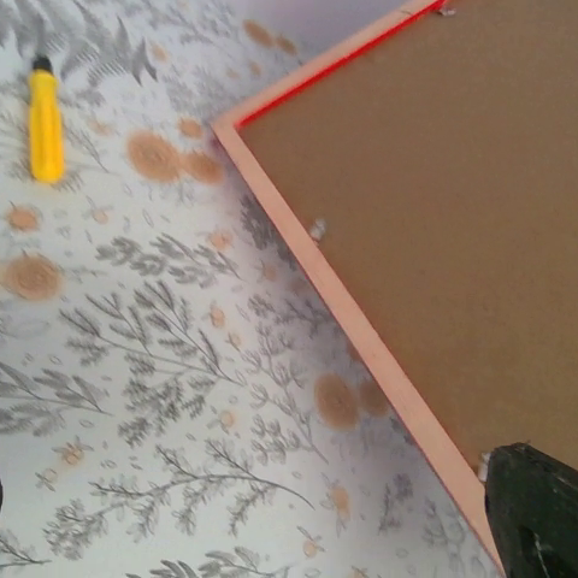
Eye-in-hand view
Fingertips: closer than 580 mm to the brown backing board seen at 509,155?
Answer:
Yes.
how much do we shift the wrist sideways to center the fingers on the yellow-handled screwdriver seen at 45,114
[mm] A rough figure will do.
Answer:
120 mm to the left.
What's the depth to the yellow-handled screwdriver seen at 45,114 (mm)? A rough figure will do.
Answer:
321 mm.
